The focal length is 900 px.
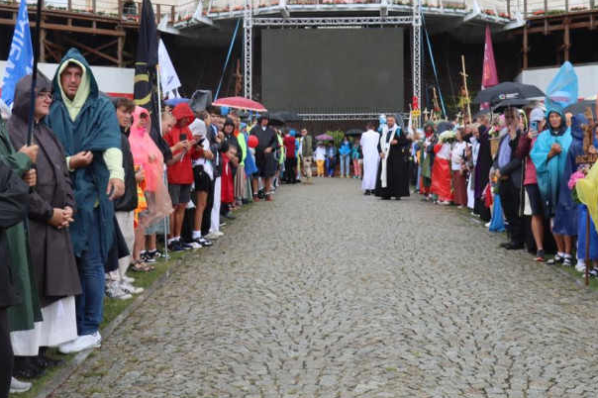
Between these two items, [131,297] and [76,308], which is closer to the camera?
[76,308]

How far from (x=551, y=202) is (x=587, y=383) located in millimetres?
5352

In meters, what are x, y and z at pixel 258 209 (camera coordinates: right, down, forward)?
(-0.80, 0.21, 18.29)

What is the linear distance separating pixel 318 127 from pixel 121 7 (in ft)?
31.5

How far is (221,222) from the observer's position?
1580 cm

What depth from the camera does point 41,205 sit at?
5317 mm

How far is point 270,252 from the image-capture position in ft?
38.2

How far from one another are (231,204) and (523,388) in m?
12.1

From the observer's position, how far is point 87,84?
257 inches

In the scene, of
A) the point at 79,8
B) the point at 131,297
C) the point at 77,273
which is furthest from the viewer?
the point at 79,8

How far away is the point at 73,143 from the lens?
655cm

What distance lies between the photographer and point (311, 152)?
32.1 meters

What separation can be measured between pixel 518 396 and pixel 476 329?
1.82 m

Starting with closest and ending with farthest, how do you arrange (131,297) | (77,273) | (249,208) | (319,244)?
(77,273), (131,297), (319,244), (249,208)

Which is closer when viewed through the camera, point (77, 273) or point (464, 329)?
point (77, 273)

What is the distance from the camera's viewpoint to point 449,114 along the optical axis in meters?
42.1

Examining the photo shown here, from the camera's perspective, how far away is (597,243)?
32.7ft

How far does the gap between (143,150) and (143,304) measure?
2.07 metres

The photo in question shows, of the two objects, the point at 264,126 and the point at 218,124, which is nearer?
the point at 218,124

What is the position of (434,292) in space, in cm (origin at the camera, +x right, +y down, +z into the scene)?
(131, 91, 875)

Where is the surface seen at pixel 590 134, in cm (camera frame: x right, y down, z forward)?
(327, -73, 999)

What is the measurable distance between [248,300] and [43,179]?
129 inches

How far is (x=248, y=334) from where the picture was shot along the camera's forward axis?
7.05 meters
